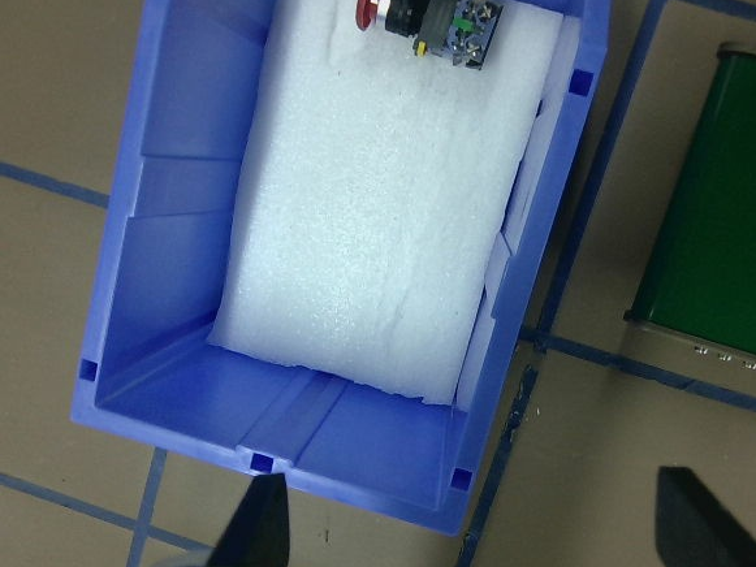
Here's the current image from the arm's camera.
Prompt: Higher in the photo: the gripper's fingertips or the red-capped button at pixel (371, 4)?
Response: the red-capped button at pixel (371, 4)

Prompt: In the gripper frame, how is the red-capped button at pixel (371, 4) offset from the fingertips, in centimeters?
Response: 4.1 left / 18.3 up / 19.4 forward

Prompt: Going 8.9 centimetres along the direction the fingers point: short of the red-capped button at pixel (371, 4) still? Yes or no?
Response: yes

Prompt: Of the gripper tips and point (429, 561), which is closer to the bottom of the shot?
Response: point (429, 561)

